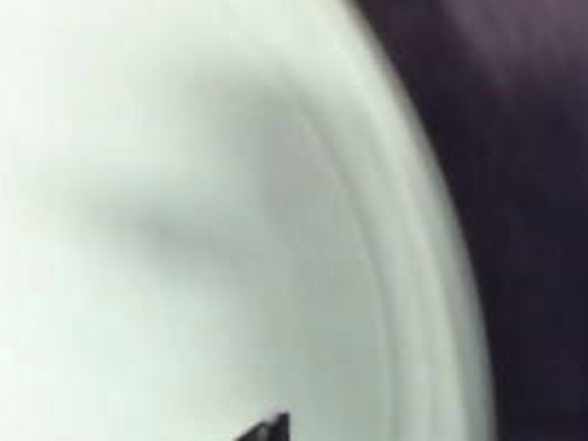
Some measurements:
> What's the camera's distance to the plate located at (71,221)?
I'd say 7.2 in.
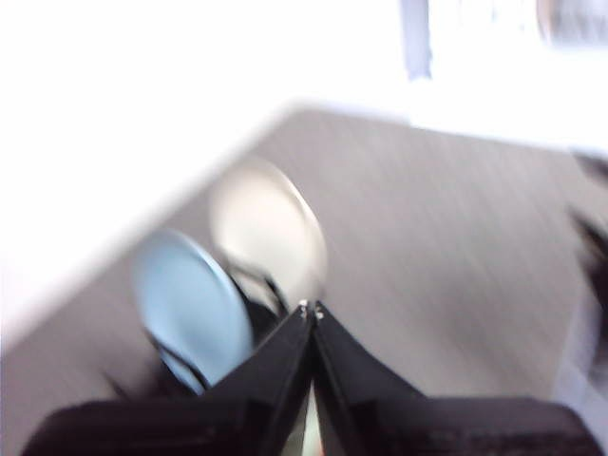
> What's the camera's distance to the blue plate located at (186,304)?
I'd say 23.1 in.
